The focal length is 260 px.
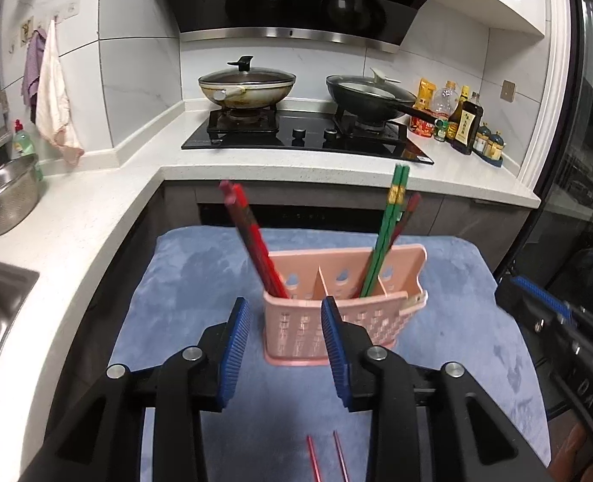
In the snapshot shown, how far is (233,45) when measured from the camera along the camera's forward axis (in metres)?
0.845

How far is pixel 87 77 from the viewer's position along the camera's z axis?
39.5 centimetres

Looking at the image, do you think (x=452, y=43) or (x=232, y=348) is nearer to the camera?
(x=232, y=348)

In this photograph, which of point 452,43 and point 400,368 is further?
point 452,43

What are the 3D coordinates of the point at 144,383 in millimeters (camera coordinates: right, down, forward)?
(-48, 46, 65)

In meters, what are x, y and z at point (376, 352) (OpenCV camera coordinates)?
(0.026, 0.036, 0.078)

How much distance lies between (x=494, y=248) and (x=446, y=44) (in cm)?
95.2

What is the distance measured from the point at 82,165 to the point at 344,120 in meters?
0.876

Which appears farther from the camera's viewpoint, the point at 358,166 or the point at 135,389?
the point at 358,166

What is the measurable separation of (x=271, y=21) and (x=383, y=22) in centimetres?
42.8

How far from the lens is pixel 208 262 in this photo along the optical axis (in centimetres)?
43.6

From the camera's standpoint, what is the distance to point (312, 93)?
1.010 m

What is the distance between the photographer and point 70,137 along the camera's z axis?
18.12 inches

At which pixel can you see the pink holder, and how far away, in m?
(367, 318), 0.256 m

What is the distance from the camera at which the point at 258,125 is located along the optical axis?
2.600 feet

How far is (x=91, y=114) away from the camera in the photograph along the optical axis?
1.518 ft

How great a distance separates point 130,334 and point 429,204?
80.1 centimetres

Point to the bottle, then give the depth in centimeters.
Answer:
[468,126], 81.4 centimeters

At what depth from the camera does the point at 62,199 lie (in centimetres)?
44.8
